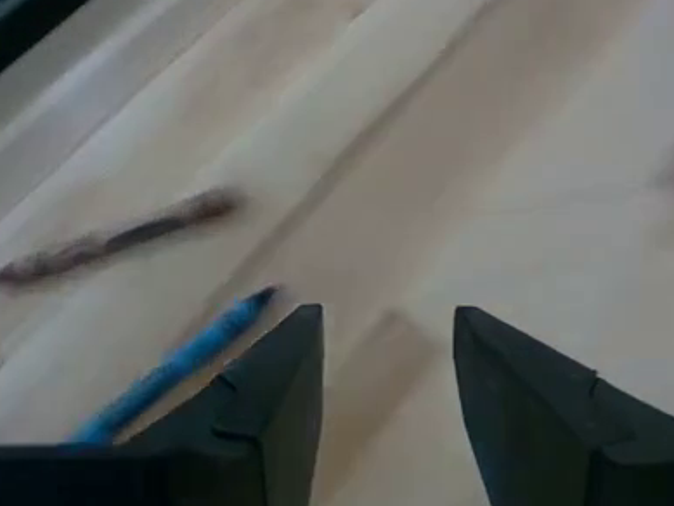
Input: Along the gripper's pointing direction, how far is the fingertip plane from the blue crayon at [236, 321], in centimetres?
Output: 6.8 cm along the approach axis.
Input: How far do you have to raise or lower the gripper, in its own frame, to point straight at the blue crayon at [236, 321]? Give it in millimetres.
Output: It's 36 mm down in the gripper's frame.
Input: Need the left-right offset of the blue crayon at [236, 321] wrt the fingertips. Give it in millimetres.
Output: For the blue crayon at [236, 321]: 44 mm left.
